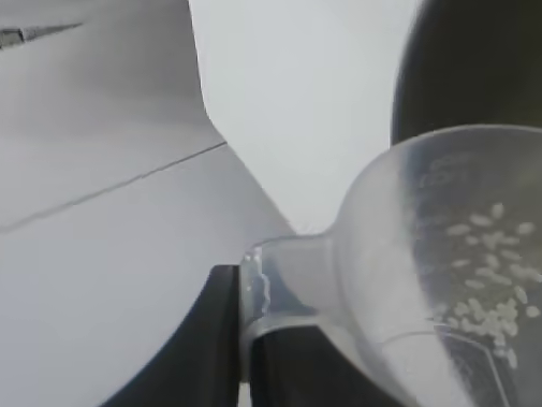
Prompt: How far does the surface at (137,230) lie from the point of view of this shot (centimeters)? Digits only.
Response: 71.2

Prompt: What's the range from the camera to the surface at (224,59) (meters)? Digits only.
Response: 0.528

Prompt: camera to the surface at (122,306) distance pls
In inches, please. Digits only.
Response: 25.0

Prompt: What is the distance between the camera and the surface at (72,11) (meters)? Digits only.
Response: 0.679

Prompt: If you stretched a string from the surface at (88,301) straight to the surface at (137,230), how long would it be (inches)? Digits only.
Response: 4.4

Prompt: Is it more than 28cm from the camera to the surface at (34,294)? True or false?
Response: True

